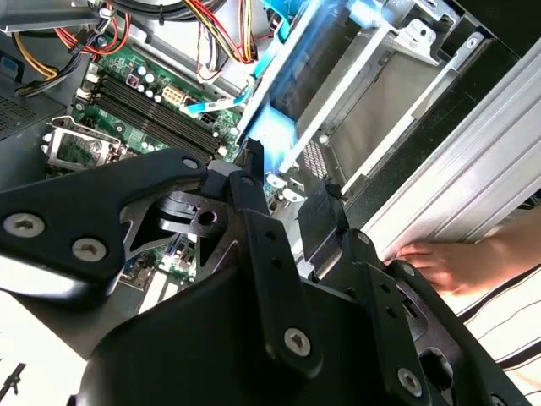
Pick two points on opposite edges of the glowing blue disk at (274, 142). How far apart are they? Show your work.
Physical size ~ 2.9 cm
Endpoints: (249, 128), (289, 151)
Size in the image = sqrt((289 - 249)**2 + (151 - 128)**2) = 46 px
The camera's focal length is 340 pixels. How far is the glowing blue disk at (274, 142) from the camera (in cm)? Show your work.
Distance from the camera = focal length * physical size / size in the image = 340 * 2.9 / 46 = 21.4 cm
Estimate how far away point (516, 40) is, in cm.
16.6
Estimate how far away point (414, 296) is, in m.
0.11
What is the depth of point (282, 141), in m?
0.21
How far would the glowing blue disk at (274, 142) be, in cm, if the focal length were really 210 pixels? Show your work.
Distance from the camera = focal length * physical size / size in the image = 210 * 2.9 / 46 = 13.2 cm
